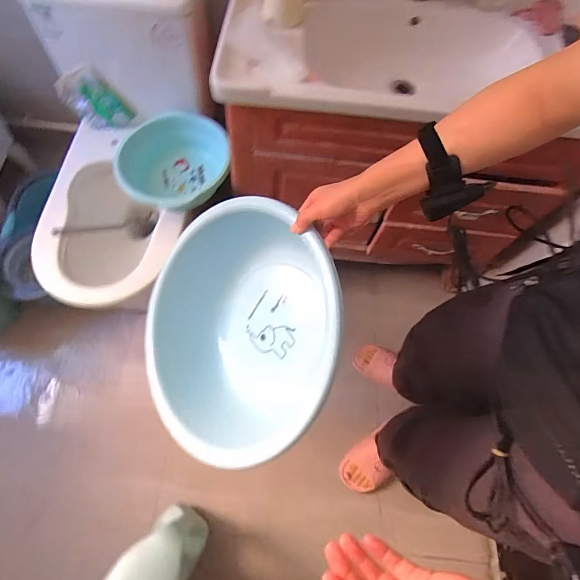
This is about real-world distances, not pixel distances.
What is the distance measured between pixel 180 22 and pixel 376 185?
648 mm

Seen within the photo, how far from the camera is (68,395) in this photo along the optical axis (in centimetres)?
123.2

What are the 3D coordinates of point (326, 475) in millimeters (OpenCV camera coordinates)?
(101, 511, 1176)

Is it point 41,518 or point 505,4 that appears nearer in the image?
point 505,4

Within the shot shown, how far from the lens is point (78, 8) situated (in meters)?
0.72

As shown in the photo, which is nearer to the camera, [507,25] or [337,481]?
[507,25]

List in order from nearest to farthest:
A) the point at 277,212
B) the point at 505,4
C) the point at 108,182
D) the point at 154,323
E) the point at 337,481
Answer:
the point at 277,212
the point at 154,323
the point at 505,4
the point at 108,182
the point at 337,481

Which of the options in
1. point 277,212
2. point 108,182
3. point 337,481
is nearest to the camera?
point 277,212

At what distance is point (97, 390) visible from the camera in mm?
1269

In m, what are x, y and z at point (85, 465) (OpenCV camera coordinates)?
(-0.613, 0.507, 1.195)

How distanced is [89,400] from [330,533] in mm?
813

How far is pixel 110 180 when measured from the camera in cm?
103.3

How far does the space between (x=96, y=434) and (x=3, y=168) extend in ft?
3.29

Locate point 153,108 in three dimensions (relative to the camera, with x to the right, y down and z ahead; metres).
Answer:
(-0.404, -0.541, 1.036)

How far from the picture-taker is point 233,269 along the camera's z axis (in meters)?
0.72

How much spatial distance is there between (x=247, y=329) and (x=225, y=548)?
2.196 ft

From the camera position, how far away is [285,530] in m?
1.11

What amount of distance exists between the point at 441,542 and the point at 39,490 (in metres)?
1.11

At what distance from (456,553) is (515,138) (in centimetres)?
113.7

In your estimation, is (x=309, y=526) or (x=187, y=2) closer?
(x=187, y=2)

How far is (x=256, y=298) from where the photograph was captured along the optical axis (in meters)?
0.74

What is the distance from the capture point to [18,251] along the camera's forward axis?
1.12 meters

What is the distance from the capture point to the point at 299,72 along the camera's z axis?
0.66 m
